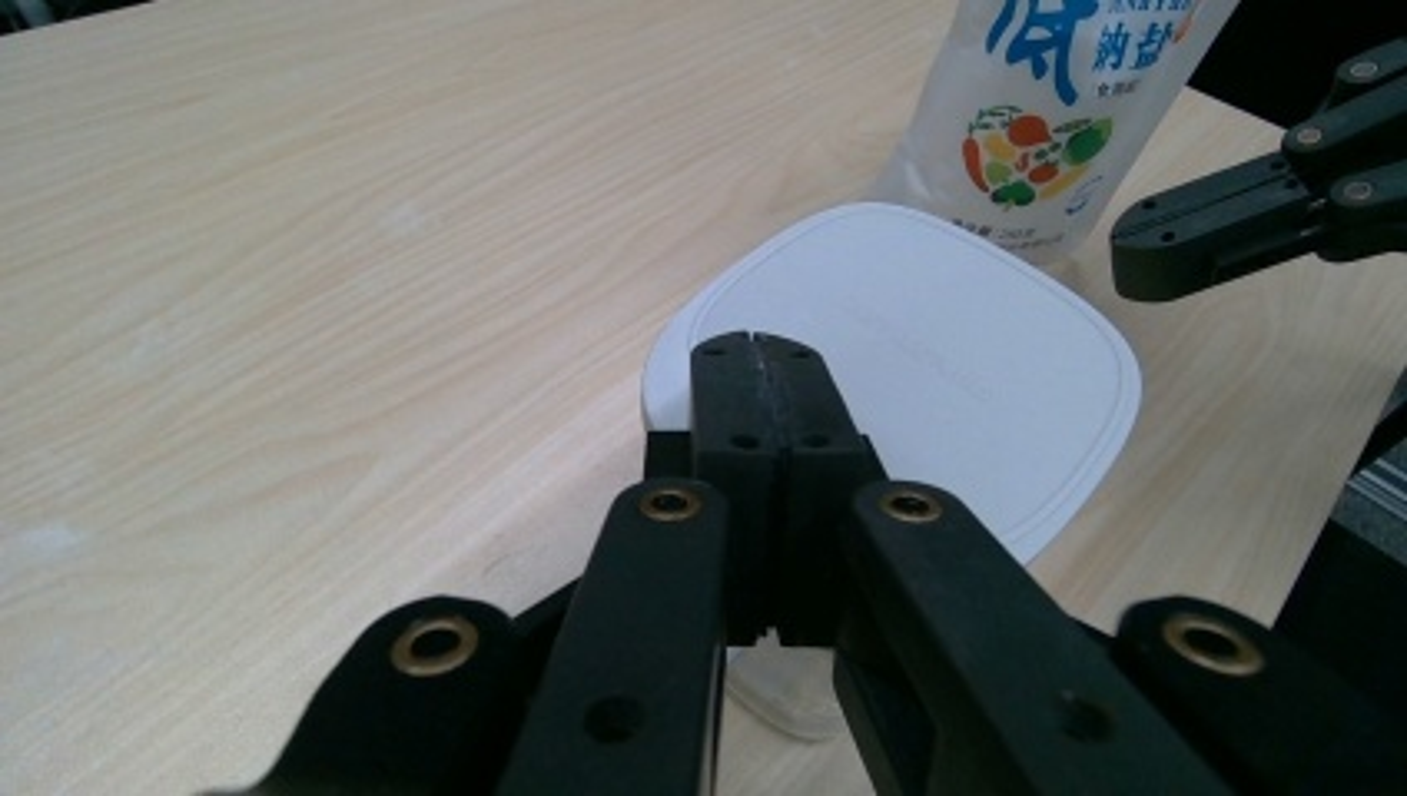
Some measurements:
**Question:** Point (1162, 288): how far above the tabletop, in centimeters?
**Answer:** Its height is 9.4 centimeters.

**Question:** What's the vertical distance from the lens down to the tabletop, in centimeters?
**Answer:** It's 21.1 centimeters up.

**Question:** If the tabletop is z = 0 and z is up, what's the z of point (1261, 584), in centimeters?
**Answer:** It's 0.0 centimeters up.

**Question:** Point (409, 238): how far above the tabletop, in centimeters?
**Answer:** It's 0.0 centimeters up.

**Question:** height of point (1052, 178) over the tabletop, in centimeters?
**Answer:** Its height is 5.7 centimeters.

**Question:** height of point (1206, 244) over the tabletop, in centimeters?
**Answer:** It's 10.8 centimeters up.

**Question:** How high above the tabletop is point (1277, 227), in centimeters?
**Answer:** Its height is 11.3 centimeters.

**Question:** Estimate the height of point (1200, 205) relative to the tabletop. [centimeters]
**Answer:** It's 11.1 centimeters up.

